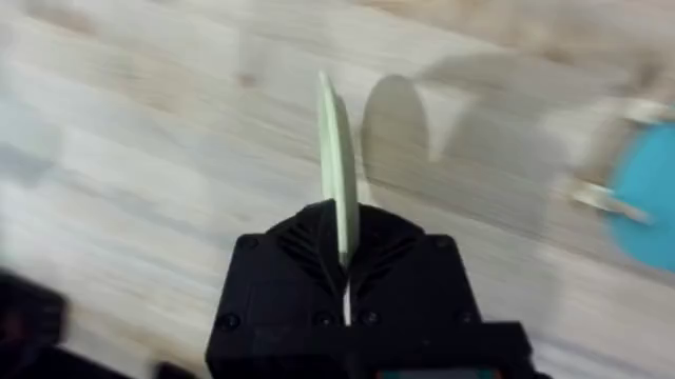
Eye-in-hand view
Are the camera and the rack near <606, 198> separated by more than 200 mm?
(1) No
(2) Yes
2
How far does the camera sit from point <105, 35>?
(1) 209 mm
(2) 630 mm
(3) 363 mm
3
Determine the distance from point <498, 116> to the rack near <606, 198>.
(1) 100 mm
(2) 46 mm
1
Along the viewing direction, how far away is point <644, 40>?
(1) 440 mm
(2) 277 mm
2
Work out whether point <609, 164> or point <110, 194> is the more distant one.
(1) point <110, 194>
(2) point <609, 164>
1
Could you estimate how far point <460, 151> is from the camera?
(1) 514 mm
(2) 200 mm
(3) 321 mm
3
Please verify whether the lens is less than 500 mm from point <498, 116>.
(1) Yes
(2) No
1
